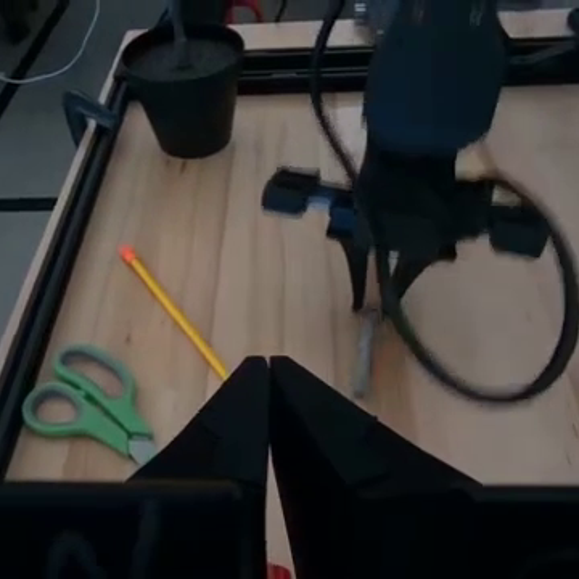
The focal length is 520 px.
When the gripper slides sideways to push the scissors, which side of the gripper trails, left or right, from the camera's view?
right

If the left and right halves of the photo were swapped, would the scissors end up in the left half?
no

